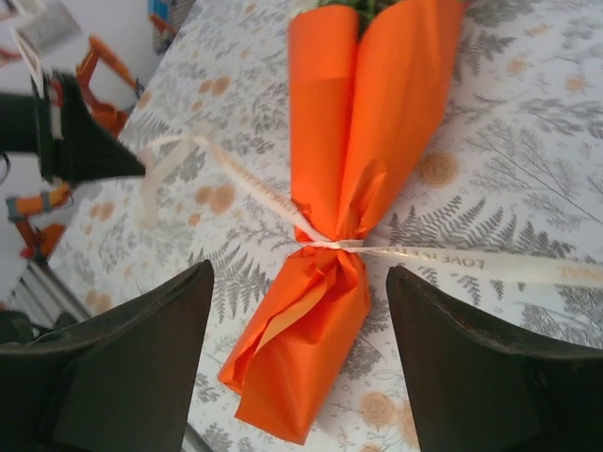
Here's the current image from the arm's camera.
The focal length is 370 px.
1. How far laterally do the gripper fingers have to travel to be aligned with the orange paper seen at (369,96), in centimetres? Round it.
right: 6 cm
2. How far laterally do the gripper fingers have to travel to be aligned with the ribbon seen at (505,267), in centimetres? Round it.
right: 18 cm
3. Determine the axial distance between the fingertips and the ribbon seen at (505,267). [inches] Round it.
4 in
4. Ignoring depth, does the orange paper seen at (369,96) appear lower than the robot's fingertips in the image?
no
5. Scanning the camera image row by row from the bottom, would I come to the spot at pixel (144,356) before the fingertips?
yes
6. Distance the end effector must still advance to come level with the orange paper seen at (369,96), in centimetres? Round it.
22 cm
